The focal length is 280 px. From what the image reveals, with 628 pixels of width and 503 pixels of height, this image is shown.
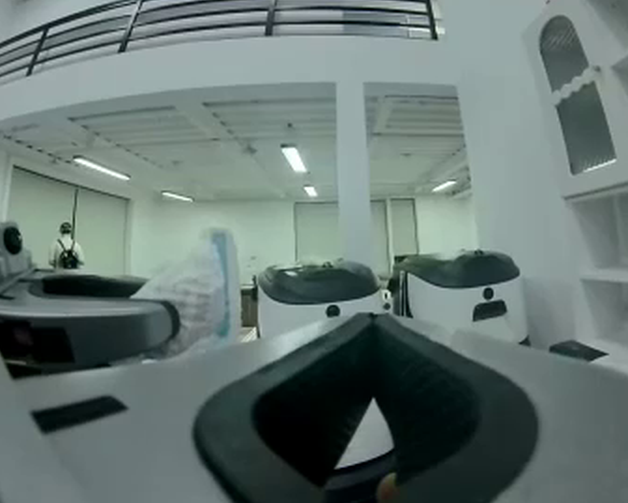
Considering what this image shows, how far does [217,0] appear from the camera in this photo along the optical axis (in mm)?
2014

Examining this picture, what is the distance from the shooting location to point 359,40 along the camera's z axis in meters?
1.751

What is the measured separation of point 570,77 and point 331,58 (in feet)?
5.708

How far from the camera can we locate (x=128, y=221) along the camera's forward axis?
6763mm

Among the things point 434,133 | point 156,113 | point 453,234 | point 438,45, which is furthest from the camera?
point 453,234

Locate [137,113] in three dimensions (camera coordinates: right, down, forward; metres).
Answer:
(-2.132, -1.456, 2.841)

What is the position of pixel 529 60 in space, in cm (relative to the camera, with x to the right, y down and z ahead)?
(77.1, -65.6, 65.9)

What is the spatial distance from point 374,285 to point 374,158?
3.810 m

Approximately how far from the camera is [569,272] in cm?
95.5

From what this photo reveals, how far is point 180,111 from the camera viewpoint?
8.523 ft

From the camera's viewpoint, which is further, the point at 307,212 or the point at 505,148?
the point at 307,212

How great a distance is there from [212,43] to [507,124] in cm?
226.2

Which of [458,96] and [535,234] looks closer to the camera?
[535,234]

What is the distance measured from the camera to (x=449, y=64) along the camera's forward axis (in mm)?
1731

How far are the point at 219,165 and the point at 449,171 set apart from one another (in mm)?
4333

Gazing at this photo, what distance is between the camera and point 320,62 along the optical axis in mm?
1805

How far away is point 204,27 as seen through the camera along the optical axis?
205.1 centimetres

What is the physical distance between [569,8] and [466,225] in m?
6.366

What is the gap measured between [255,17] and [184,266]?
2833mm

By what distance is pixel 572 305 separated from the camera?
0.952 m

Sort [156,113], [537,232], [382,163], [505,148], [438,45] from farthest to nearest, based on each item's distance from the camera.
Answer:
[382,163] → [156,113] → [438,45] → [505,148] → [537,232]

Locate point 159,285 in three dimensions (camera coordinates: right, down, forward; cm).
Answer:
(-9.2, 2.3, 16.8)
